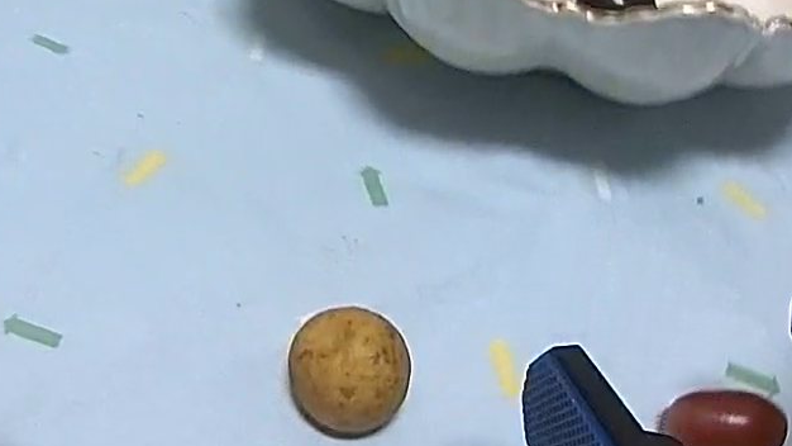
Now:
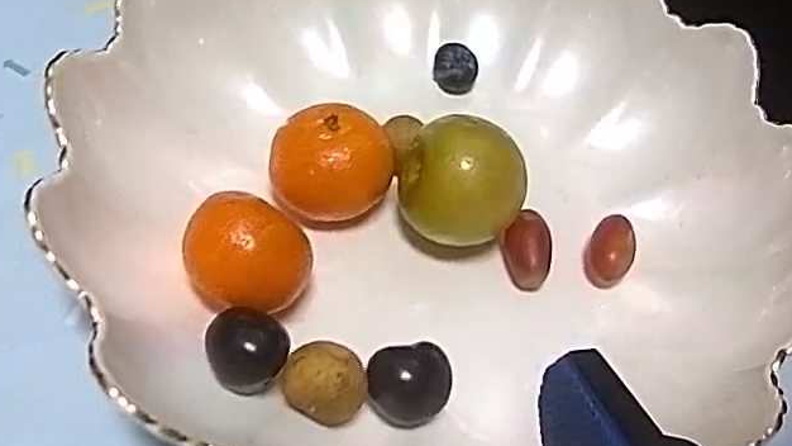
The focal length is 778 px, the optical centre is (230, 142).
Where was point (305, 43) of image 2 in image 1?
out of view
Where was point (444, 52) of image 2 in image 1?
out of view
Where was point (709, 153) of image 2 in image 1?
out of view
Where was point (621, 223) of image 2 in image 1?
out of view
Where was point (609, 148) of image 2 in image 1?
out of view
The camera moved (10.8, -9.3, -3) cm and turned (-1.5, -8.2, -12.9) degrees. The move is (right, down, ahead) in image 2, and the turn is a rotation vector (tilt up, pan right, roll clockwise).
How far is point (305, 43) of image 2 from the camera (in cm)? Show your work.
Match in image 1: out of view, so can't triangulate
Depth by eye ≈ 34.1 cm
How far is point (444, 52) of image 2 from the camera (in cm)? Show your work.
Match in image 1: out of view, so can't triangulate
Depth by eye ≈ 33.4 cm
